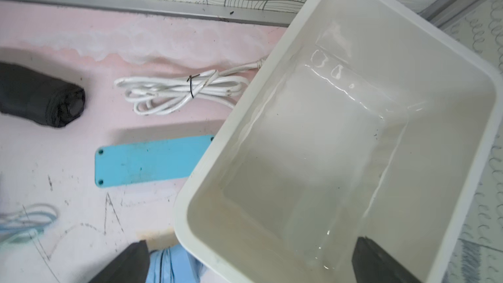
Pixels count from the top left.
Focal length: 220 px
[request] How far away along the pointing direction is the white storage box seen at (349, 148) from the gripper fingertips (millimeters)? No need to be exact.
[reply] Around 235 mm
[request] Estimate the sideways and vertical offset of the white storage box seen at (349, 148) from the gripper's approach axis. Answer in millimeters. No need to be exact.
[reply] Right 155 mm, then down 95 mm
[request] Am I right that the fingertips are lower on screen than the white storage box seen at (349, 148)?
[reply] Yes
